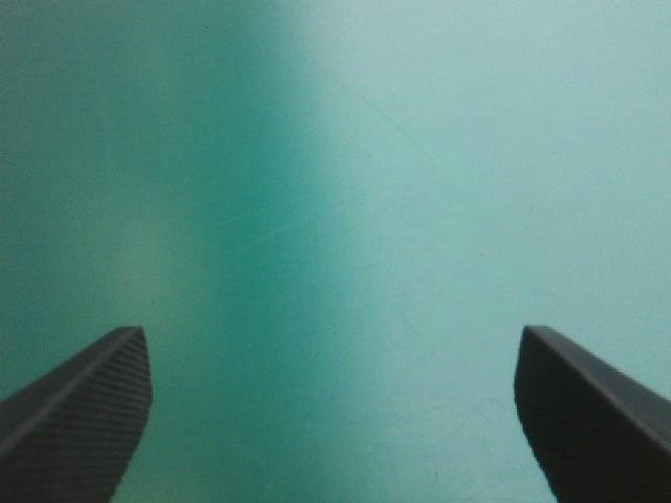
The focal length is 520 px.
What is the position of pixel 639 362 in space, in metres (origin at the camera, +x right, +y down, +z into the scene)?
(0.176, 0.078, 0.300)

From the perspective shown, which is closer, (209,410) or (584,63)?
(209,410)

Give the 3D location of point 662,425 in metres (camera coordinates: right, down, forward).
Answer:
(0.048, 0.029, 0.077)

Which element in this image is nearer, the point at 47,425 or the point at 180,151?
the point at 47,425

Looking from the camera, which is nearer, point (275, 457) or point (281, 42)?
point (275, 457)

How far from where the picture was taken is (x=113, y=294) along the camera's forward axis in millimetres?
344

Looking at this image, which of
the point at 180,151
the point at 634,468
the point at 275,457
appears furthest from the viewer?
the point at 180,151

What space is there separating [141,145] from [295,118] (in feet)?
0.406

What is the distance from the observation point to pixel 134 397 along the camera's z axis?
11.1cm

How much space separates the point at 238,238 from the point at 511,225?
0.612ft

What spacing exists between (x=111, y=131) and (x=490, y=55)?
0.320 meters

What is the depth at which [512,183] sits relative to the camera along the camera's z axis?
37.1 centimetres

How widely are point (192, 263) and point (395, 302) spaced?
0.139 metres

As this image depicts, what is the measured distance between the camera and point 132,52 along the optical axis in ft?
1.554

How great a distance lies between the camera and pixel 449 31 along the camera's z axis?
0.462 m

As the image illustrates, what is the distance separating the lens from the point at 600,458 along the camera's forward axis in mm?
87

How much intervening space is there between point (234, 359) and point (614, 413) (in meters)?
0.259

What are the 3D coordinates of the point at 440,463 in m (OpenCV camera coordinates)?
(0.058, 0.127, 0.278)

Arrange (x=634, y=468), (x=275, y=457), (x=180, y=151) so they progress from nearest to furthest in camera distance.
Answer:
(x=634, y=468) < (x=275, y=457) < (x=180, y=151)

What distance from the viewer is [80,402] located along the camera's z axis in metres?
0.090

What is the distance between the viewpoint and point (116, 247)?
1.190 feet

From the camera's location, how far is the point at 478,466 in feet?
0.906

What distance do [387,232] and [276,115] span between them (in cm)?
14.1
